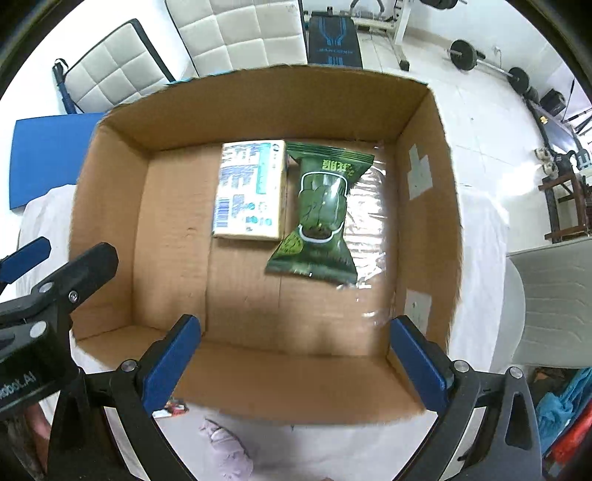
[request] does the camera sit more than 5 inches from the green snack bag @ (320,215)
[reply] Yes.
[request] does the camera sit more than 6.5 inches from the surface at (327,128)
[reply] Yes.
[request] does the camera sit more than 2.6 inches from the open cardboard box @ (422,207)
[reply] Yes.
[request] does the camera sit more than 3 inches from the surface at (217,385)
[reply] Yes.
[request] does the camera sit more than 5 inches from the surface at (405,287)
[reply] Yes.
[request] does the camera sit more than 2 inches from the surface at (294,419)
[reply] Yes.
